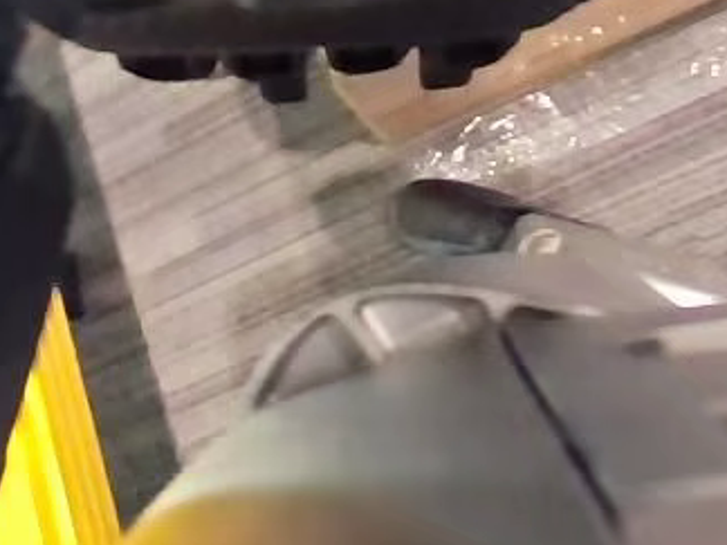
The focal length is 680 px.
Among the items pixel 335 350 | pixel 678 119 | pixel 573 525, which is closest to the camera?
pixel 573 525

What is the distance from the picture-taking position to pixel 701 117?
55.2 cm

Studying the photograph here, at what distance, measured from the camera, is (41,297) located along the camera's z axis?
2.14 inches

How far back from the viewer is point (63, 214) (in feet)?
0.185

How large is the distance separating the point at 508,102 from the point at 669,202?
138 millimetres

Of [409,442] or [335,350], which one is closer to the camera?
[409,442]

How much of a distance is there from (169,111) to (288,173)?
0.134m

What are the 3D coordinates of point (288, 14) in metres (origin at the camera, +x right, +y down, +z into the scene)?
(-0.007, -0.025, 0.064)

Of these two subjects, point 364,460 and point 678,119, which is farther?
point 678,119

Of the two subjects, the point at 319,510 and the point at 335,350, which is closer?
the point at 319,510

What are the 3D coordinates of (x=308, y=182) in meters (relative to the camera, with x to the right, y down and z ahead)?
(-0.047, -0.078, 0.598)

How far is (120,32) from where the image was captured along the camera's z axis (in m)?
0.063

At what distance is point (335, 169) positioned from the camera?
0.594 metres

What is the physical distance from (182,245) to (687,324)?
0.572 meters

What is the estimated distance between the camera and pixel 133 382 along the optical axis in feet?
2.058

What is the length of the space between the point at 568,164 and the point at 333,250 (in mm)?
198

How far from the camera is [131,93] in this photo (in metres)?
0.623

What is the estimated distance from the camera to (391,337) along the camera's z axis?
0.079 metres

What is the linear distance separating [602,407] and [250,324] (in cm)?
57.1

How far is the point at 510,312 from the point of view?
6.6 centimetres

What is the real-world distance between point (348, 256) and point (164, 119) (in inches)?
8.60

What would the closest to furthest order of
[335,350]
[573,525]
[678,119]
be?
[573,525], [335,350], [678,119]

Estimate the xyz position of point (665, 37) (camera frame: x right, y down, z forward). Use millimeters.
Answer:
(228, -181, 554)
